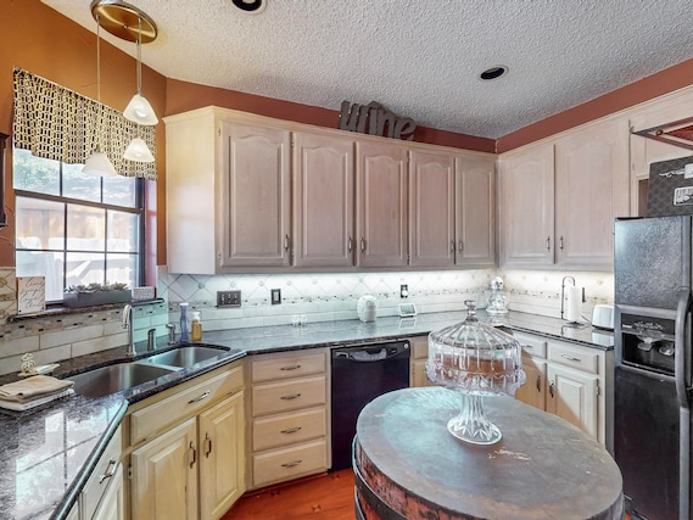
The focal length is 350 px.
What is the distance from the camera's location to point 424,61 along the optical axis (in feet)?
7.11

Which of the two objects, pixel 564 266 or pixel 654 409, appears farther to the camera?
pixel 564 266

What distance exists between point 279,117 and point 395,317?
1885mm

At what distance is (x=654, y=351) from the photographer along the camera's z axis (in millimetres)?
1810

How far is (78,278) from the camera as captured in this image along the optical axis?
2.02m

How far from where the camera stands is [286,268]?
2452 millimetres

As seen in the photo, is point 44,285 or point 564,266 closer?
point 44,285

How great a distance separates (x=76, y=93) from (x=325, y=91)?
1494 mm

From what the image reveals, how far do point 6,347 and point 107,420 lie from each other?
83cm

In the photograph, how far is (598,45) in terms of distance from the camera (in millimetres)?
1985

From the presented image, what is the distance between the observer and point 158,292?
2.34m

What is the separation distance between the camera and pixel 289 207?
2454mm

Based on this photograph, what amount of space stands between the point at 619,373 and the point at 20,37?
11.1 ft

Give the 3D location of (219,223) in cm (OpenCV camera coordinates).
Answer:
(-80, -23, 225)

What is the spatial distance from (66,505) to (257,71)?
2317 millimetres

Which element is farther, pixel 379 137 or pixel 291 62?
pixel 379 137

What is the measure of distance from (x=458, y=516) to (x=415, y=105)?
2730 millimetres

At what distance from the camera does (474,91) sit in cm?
257

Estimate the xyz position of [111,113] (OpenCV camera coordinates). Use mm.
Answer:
(-1330, -827, 2010)

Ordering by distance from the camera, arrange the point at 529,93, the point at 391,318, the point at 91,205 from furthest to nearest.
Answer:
the point at 391,318 > the point at 529,93 > the point at 91,205

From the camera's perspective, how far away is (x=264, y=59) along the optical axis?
7.04 ft

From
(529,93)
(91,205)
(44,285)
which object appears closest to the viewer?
(44,285)

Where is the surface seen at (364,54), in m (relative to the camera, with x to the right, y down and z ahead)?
(0.11, -1.21, 2.09)
